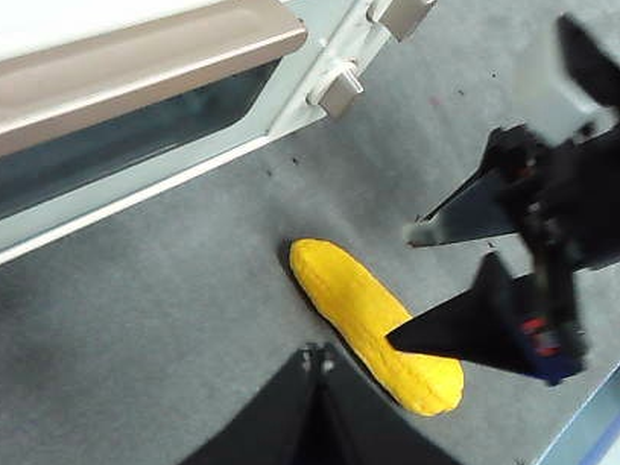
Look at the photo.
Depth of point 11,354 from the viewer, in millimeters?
346
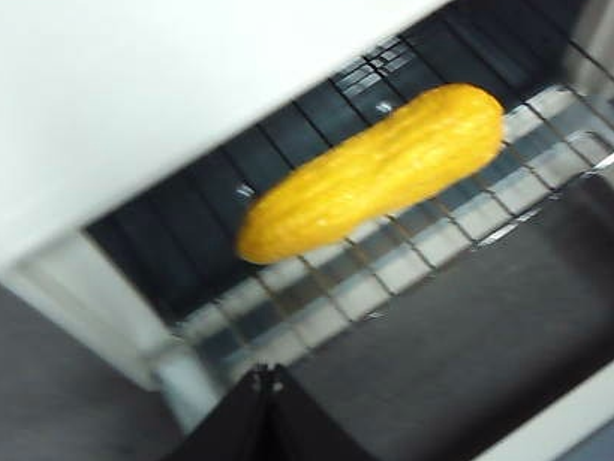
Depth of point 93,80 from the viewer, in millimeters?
228
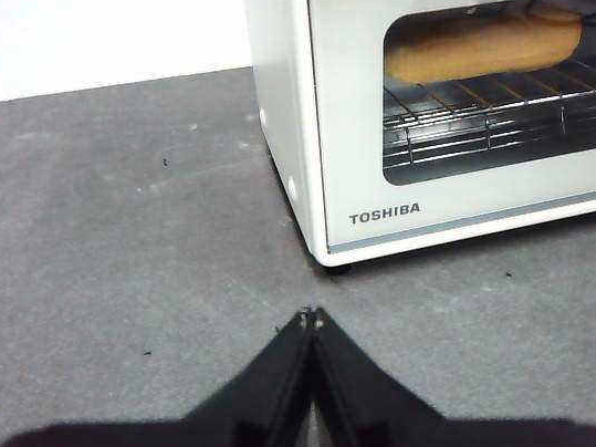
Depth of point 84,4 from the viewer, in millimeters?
626
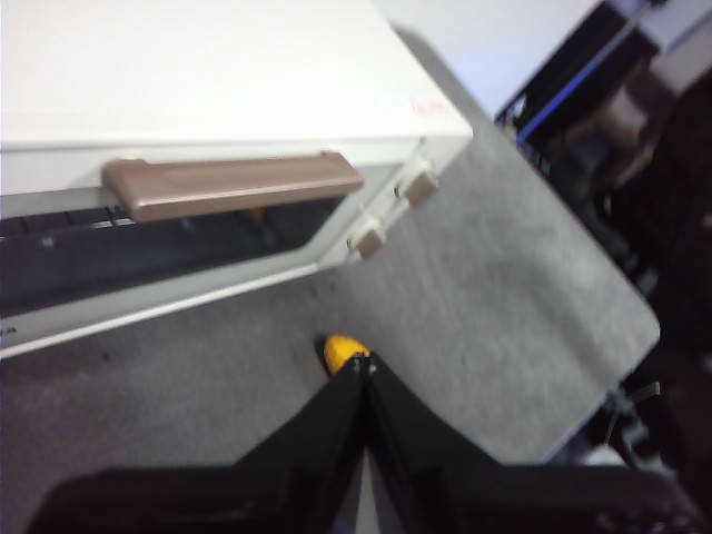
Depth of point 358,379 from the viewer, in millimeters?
111
